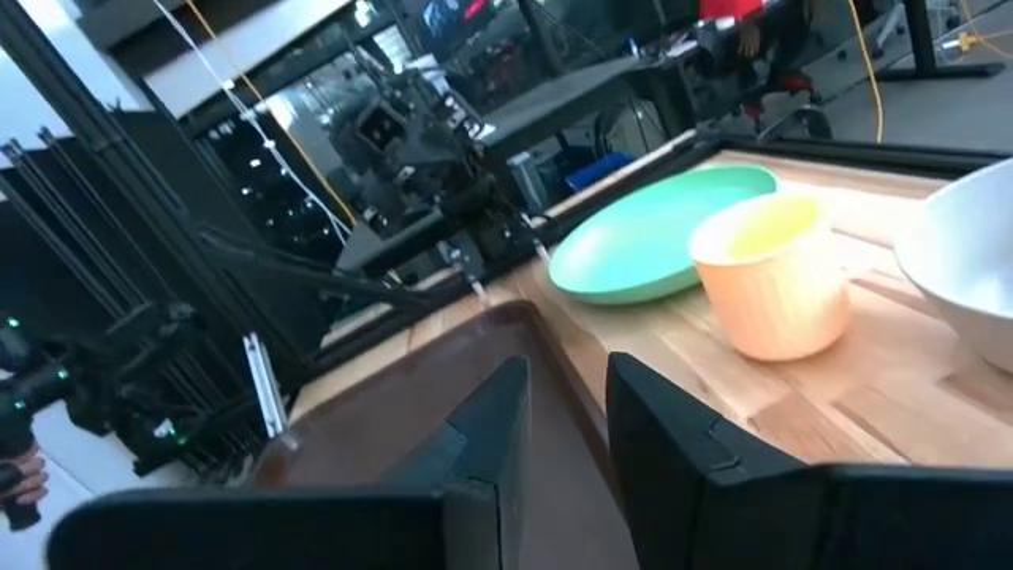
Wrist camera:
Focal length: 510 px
Pushed sideways the long way to the frame's border, which border does the cup hit, right or left? -> left
Relative to the cup, is the camera's pointing error a leftward one? -> yes
